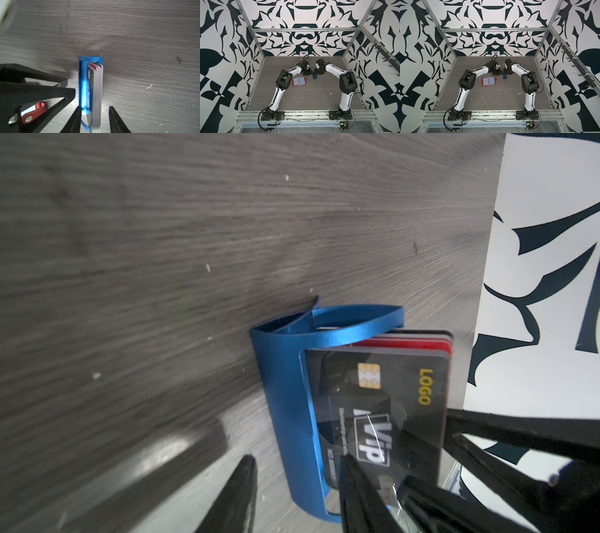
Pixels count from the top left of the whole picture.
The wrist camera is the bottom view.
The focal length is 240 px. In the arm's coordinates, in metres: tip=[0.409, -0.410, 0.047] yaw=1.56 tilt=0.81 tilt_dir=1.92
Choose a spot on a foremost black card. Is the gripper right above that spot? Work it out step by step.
Foremost black card: at (389, 404)
Where the gripper would land: (255, 446)
Error right in the image ≈ 0.032 m
Error up in the image ≈ 0.025 m
Image right, in the arm's axes = (cos(yaw), sin(yaw)) = (cos(1.56), sin(1.56)) = (0.011, 1.000)
Image up, in the arm's axes = (-sin(yaw), cos(yaw)) = (-1.000, 0.011)
Move = error right · image right + error up · image up = 0.032 · (0.011, 1.000) + 0.025 · (-1.000, 0.011) = (-0.025, 0.032) m
Goal = tip + move = (0.409, -0.410) + (-0.025, 0.032) = (0.384, -0.378) m
Length of the move = √((-0.025)² + 0.032²) = 0.041 m
Lined up (within 0.02 m)? 0.041 ≥ 0.02, so no
